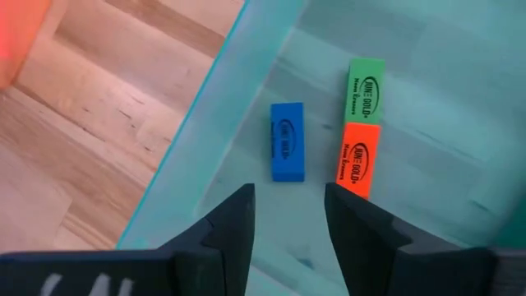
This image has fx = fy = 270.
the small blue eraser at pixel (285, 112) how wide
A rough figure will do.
about 19 mm
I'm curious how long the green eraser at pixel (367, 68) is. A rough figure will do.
about 39 mm
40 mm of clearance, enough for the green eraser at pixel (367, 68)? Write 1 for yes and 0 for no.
1
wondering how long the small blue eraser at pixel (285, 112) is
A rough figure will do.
about 49 mm
